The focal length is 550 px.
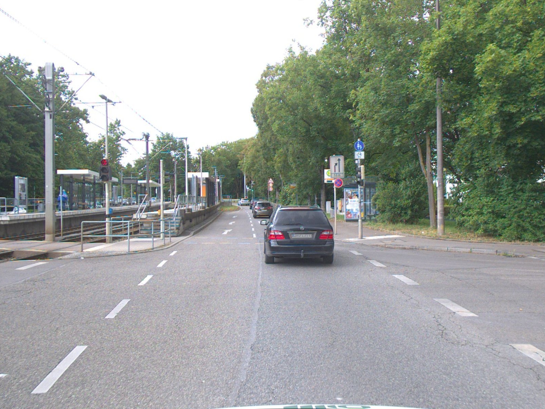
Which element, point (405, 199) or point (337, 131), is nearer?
point (405, 199)

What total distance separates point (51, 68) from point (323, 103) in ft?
60.4

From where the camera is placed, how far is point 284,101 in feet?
133

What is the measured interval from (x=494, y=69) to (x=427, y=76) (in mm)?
3232

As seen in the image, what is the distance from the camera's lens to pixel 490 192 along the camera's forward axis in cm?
2180

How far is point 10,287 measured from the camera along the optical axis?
9.94m

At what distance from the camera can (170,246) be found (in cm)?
1926

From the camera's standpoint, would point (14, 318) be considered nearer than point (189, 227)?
Yes

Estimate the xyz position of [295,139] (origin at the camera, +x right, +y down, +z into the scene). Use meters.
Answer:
(1.74, -4.64, 41.39)

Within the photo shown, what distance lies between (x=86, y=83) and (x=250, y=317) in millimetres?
20825

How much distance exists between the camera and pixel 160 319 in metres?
7.21

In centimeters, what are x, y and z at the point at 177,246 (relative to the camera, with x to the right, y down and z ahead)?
(-333, 143, 1962)

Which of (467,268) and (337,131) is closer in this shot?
(467,268)

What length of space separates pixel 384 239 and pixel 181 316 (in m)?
16.3

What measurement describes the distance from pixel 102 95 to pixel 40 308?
13546 mm

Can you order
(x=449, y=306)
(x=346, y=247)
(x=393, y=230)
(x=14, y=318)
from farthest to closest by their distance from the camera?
(x=393, y=230), (x=346, y=247), (x=449, y=306), (x=14, y=318)

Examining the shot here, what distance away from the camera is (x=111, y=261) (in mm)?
14701

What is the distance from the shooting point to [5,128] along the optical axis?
50257 millimetres

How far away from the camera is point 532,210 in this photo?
65.4 feet

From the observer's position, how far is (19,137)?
179 ft

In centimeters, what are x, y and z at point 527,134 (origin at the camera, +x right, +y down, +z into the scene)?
(864, -225, 1822)

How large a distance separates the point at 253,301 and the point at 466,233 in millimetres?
16176

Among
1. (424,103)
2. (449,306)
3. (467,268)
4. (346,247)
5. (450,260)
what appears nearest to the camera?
(449,306)
